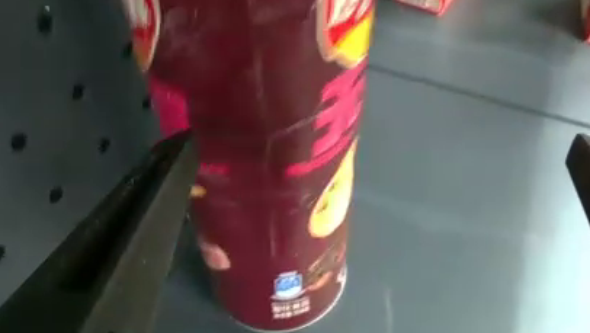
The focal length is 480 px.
> Say the depth of the can at column 250, row 125.
1. 0.127 m
2. 1.106 m
3. 0.262 m
4. 0.538 m
1. 0.127 m
> quick q: point column 67, row 109 under 0.4 m from the cam?
1. No
2. Yes
2. Yes
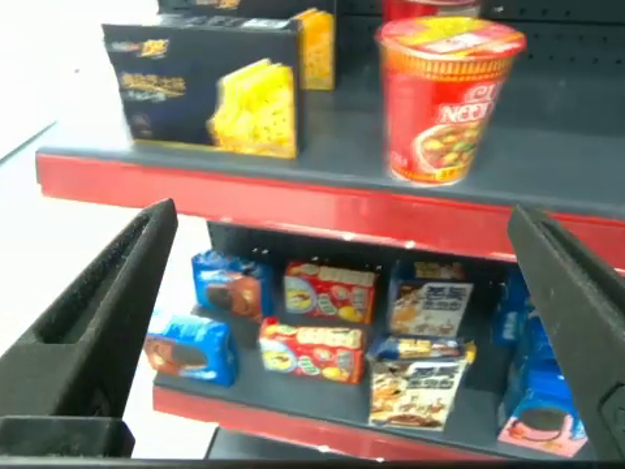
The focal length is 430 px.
> Say the depth of point column 550, row 67.
1. 1.080 m
2. 0.522 m
2. 0.522 m
> quick q: point column 388, row 255 under 0.3 m from the cam?
1. Yes
2. No
2. No
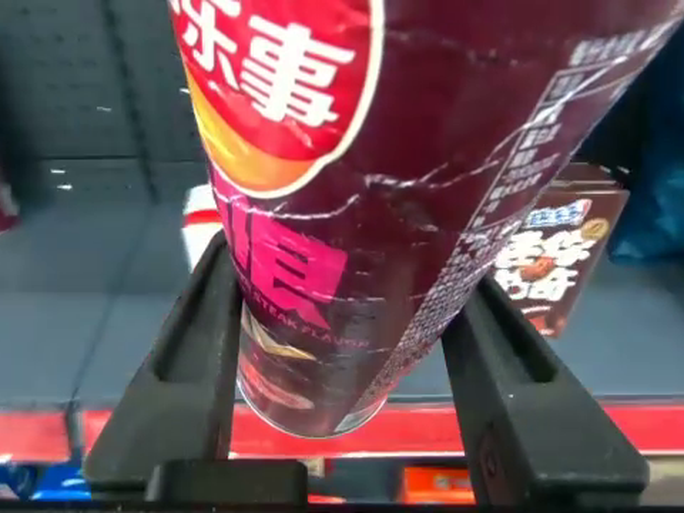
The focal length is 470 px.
> Say the depth of point column 67, row 61.
1. 0.452 m
2. 1.436 m
3. 0.805 m
1. 0.452 m
> quick q: the maroon chip can at column 337, row 214 under 0.035 m from the cam?
1. No
2. Yes
1. No
